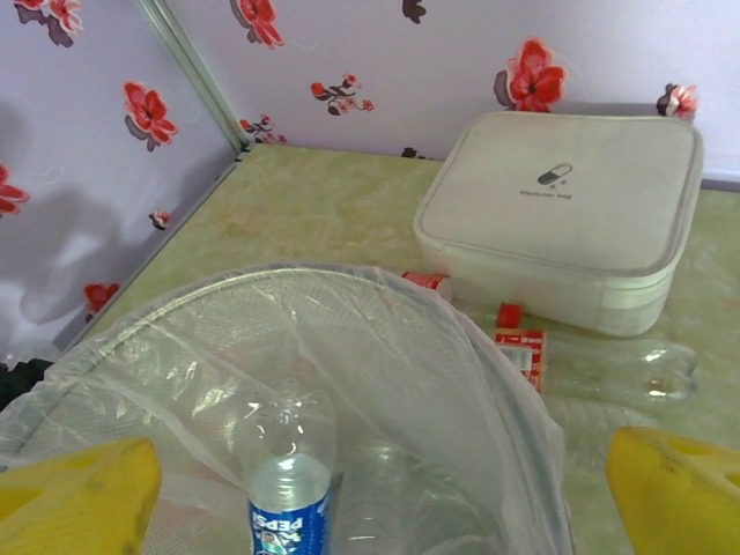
(1) In a selfie-style mirrored version of this photo, is the red-labelled bottle seen at column 602, row 368 on the left side?
Solution: Yes.
(2) Suppose the Pepsi bottle seen at column 289, row 486 and the red-labelled bottle seen at column 602, row 368 were shifted, keeping their distances from the camera, so it looked straight through both. Which would be at the back, the red-labelled bottle seen at column 602, row 368 or the Pepsi bottle seen at column 289, row 486?
Solution: The red-labelled bottle.
(3) With equal real widths, which would appear narrower in the image: the red-labelled bottle seen at column 602, row 368 or the Pepsi bottle seen at column 289, row 486?
Solution: The red-labelled bottle.
(4) Which way would you flick the Pepsi bottle seen at column 289, row 486, left or right from the camera's view, to widen its gap to the red-labelled bottle seen at column 602, row 368?
Solution: Left.
(5) If you rotated this photo by 180 degrees, would the Pepsi bottle seen at column 289, row 486 be the lower of the two, compared with the red-labelled bottle seen at column 602, row 368?
Solution: No.
